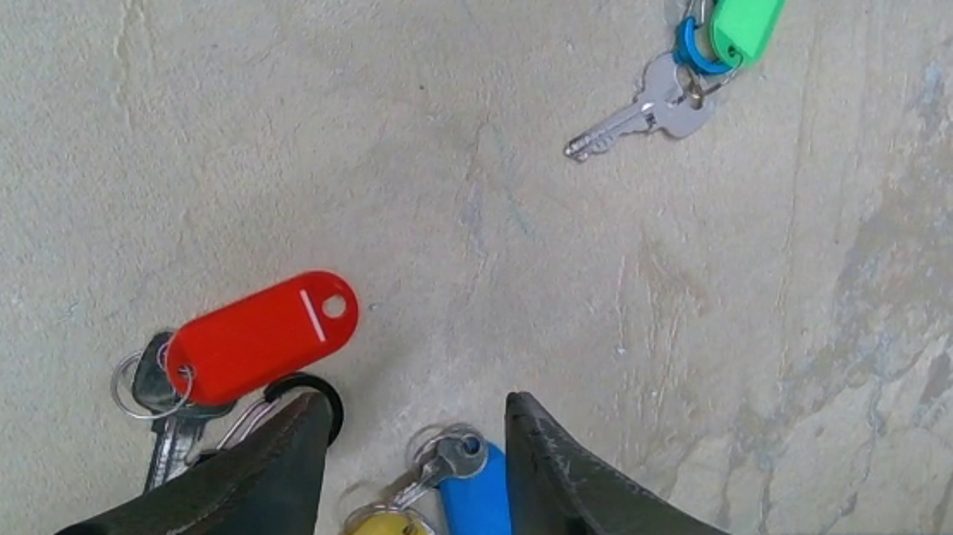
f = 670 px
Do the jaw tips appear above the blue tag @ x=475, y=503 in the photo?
Yes.
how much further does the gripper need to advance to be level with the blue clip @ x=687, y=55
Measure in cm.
10.7
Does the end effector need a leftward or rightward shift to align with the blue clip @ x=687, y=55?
right
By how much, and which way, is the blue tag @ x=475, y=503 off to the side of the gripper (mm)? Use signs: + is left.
-15
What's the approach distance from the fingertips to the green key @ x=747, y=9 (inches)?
4.6
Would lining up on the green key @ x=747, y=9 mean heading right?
Yes.
